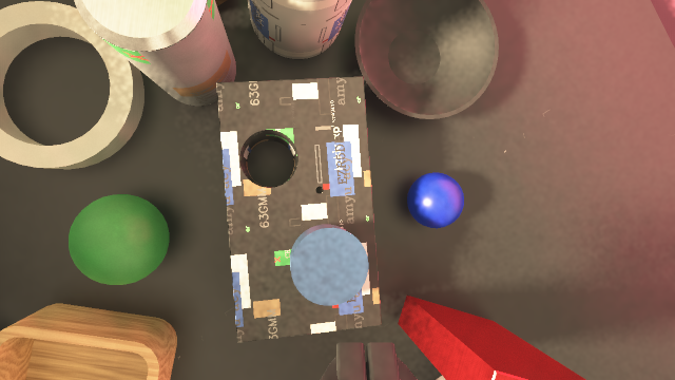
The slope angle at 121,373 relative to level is 0 degrees.
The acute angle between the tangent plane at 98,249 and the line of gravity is 82 degrees.
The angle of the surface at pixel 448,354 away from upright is 0 degrees.
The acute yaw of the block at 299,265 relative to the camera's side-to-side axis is 86 degrees.
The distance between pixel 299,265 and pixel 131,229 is 4 inches.
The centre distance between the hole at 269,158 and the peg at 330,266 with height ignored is 3 inches.
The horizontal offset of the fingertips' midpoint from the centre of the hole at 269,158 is 3 inches.
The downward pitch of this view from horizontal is 82 degrees.
